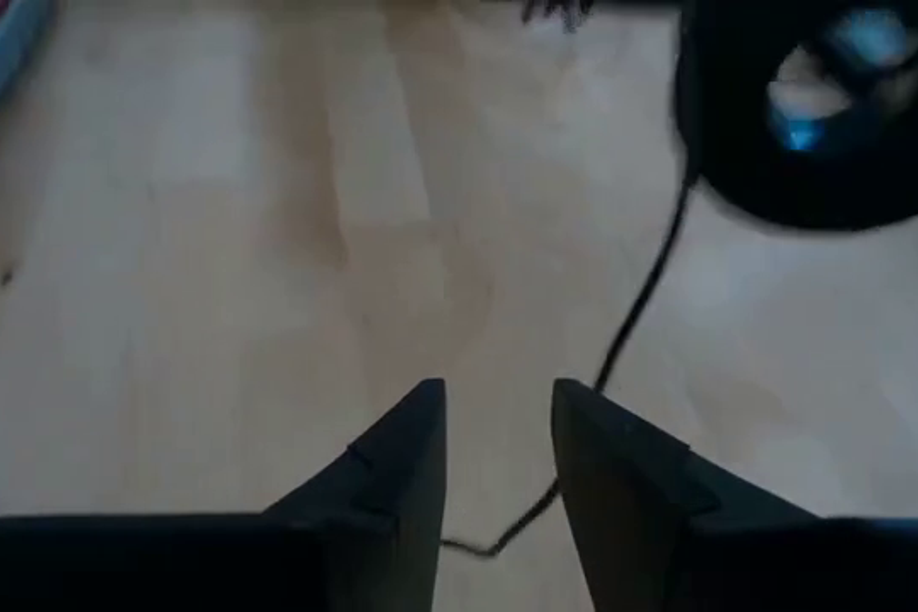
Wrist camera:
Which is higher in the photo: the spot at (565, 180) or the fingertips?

the spot at (565, 180)

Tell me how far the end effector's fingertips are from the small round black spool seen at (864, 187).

roughly 3.7 inches

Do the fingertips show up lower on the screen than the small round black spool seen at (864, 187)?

yes

